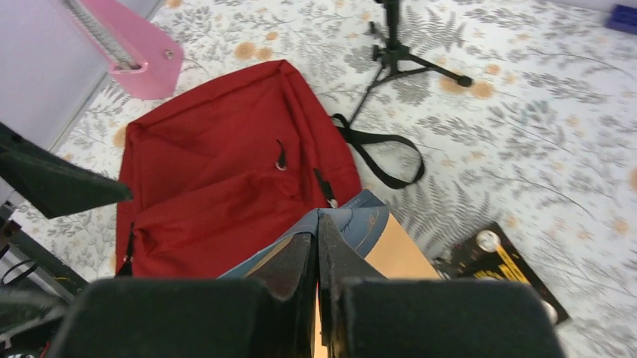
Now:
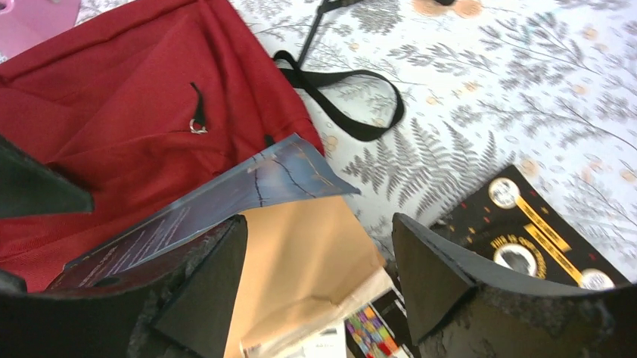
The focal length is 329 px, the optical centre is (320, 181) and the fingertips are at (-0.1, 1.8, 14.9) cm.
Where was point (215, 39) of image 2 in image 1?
[292, 105]
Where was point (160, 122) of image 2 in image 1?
[257, 163]
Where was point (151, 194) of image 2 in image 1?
[251, 213]
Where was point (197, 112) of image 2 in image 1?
[280, 156]
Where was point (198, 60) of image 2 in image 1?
[280, 120]
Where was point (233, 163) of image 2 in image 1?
[302, 194]
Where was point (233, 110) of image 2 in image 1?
[303, 156]
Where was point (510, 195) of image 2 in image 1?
[492, 243]
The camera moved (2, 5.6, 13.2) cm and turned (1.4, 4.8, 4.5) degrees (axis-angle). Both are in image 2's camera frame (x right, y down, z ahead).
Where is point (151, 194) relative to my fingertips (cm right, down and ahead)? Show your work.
Same point in image 1: (251, 213)
Lens distortion: small
With the camera's turn undone = (251, 213) rotated by (-1.4, -4.8, -4.5) degrees = (225, 228)
Disparity in x = 225 − 151 = 74 px
Pixels from centre = 225 − 320 = -95 px
Depth = (focal length × move right − pixels from centre × move ahead) / disparity = (329 × 2 − (-95) × 13.2) / 74 = (658 − (-1254)) / 74 = 1912 / 74 = 25.8 cm
Right of the camera = (x − centre x) × depth / focal length = (151 − 320) × 25.8 / 329 = -13.3 cm
Down from the camera = (y − centre y) × depth / focal length = (194 − 181) × 25.8 / 329 = 1.0 cm
From the fingertips = (right, down, depth) − fingertips = (-13.3, 1.0, 25.8) − (-0.1, 1.8, 14.9) = (-13.2, -0.8, 10.9) cm
Between the fingers? no
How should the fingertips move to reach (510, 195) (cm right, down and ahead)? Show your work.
Same point in image 1: (492, 243)
Lens distortion: small
With the camera's turn undone = (492, 243) rotated by (-1.4, -4.8, -4.5) degrees = (463, 237)
Disparity in x = 463 − 510 = -47 px
Pixels from centre = 463 − 320 = 143 px
Depth = (focal length × move right − pixels from centre × move ahead) / disparity = (329 × 2 − 143 × 13.2) / (-47) = (658 − 1887.6) / (-47) = -1229.6 / (-47) = 26.2 cm
Right of the camera ≈ 15.3 cm
Down from the camera ≈ 1.1 cm
From the fingertips = (right, down, depth) − fingertips = (15.3, 1.1, 26.2) − (-0.1, 1.8, 14.9) = (15.4, -0.7, 11.3) cm
Between the fingers? no
